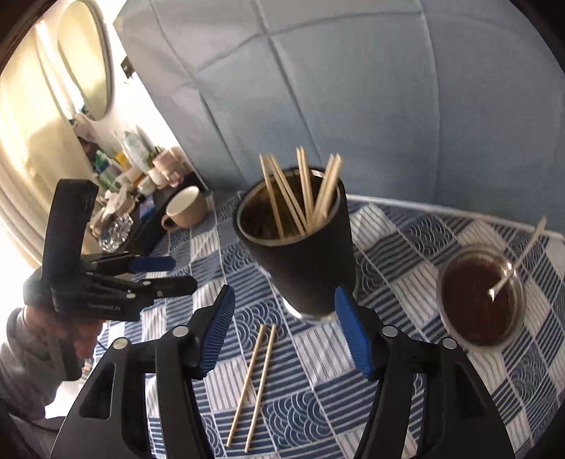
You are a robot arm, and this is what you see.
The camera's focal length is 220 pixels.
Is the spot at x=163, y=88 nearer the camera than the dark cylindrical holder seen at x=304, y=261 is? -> No.
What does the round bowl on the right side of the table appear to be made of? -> It looks like it is made of shiny metal.
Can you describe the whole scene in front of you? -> You are looking at a table with a blue and white patterned covering, where a black container holds several thin sticks and two more sticks lie nearby. A bowl with a utensil in it is on the right, and a mug sits to the left near a collection of small items. A grey-blue sheet hangs behind the table, and a person's hand is by another gripper-like device at the left edge.
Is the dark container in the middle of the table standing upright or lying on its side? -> Standing upright, slightly tilted in view
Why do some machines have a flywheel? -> A flywheel stores rotational energy and helps keep the machine's speed steady.
